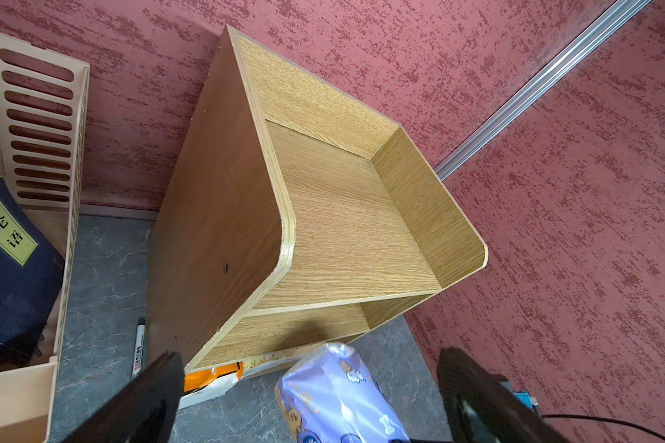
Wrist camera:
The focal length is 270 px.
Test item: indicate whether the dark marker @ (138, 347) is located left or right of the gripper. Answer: Confirmed: left.
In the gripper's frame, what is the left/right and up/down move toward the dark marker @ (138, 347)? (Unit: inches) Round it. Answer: It's 10 inches left and 11 inches down.
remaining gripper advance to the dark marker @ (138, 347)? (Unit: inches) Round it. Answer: 8 inches.
